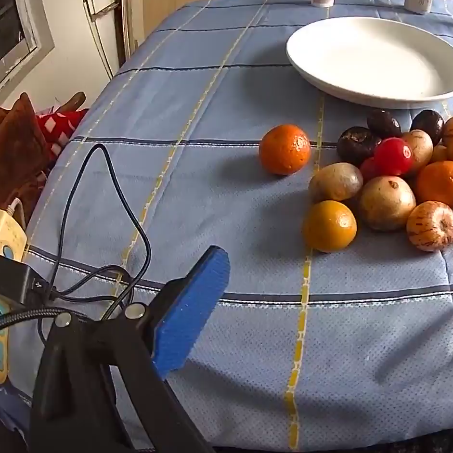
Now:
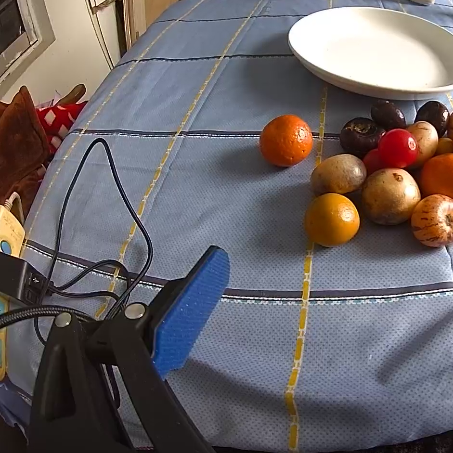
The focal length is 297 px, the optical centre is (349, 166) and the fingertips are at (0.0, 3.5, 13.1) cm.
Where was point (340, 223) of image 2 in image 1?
[337, 229]
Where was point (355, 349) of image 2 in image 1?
[353, 350]
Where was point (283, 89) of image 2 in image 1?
[281, 98]
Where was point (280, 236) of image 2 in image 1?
[279, 242]
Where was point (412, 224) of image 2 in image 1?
[407, 230]
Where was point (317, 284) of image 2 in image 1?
[315, 289]
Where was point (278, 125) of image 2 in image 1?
[277, 134]
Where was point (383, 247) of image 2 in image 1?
[379, 252]
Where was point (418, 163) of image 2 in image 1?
[413, 170]
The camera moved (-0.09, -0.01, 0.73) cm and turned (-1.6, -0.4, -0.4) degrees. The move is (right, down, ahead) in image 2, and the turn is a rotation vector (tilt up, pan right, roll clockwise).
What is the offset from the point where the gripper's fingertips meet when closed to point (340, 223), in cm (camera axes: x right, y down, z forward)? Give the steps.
In image 1: (337, 229)
Lens distortion: small
Corrected for the turn = (337, 229) rotated by (1.6, 0.4, 0.4) degrees = (339, 220)
Shift in y = 220 − 223 = -3 px, too small to triangulate
Depth ≈ 19.3 cm
Right of the camera = (x − centre x) × depth ÷ focal length = (340 − 349) × 19.3 ÷ 297 = -0.6 cm
Down from the camera = (y − centre y) × depth ÷ focal length = (223 − 166) × 19.3 ÷ 297 = 3.7 cm
From the fingertips = (right, down, depth) − fingertips = (-0.6, 3.7, 19.3) − (0.0, 3.5, 13.1) = (-0.6, 0.2, 6.2) cm
Between the fingers? no
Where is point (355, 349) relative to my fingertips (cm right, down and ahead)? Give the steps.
In image 1: (353, 350)
Lens distortion: too large to triangulate
Depth ≈ 15.0 cm
Right of the camera ≈ 0.3 cm
Down from the camera ≈ 10.7 cm
From the fingertips = (right, down, depth) − fingertips = (0.3, 10.7, 15.0) − (0.0, 3.5, 13.1) = (0.3, 7.2, 1.9) cm
Between the fingers? no
